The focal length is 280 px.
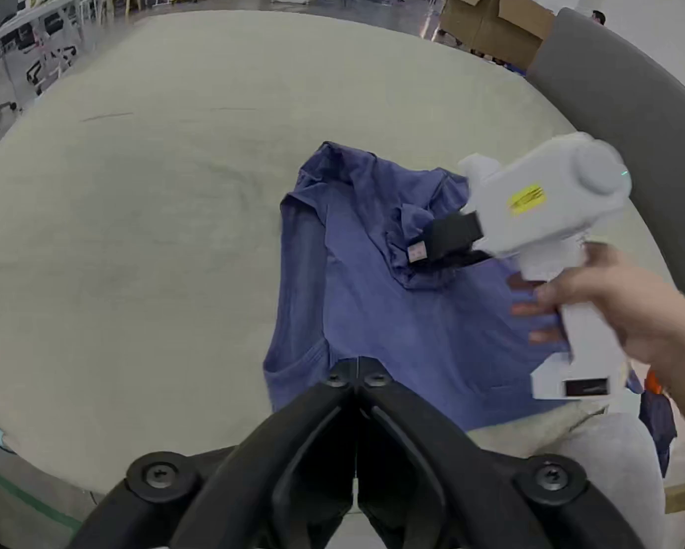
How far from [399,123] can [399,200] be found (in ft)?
0.77

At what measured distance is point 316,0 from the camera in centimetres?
291.8

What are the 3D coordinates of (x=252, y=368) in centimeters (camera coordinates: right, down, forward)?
(-8.5, 9.0, 25.2)

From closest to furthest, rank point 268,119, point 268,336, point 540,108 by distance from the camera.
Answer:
1. point 268,336
2. point 268,119
3. point 540,108

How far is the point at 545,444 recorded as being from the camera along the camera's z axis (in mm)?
254

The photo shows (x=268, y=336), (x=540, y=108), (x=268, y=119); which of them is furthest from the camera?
(x=540, y=108)

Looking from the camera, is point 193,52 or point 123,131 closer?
point 123,131

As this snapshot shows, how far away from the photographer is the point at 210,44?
55.6 centimetres

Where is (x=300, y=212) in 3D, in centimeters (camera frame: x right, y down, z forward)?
(-5.2, -7.6, 34.0)

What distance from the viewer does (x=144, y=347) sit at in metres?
0.23

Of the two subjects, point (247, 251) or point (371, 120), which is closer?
point (247, 251)

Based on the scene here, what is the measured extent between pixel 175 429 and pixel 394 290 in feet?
0.88

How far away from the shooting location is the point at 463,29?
6.382 feet

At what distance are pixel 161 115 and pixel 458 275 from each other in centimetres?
55.0

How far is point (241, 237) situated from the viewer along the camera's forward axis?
1.016ft

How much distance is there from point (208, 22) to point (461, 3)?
2.69 m

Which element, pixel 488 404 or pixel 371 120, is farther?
pixel 371 120

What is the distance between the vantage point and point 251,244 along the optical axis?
30.9 centimetres

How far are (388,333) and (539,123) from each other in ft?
3.10

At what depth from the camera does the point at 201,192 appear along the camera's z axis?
32.6 cm

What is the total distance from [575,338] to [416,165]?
35.5 cm

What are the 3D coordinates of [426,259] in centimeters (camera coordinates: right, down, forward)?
(9.1, -1.6, 29.6)

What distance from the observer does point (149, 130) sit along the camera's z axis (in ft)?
1.18
